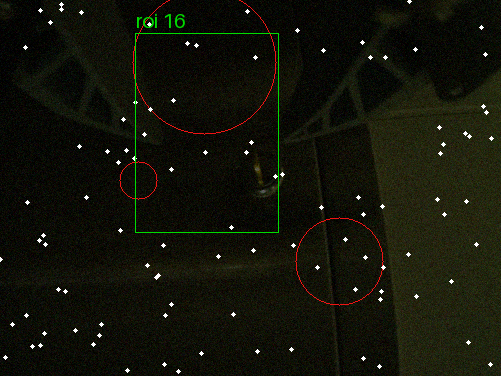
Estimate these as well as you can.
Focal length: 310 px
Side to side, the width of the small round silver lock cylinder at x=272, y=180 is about 2.1cm.
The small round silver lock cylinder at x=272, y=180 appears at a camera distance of 14.0cm.
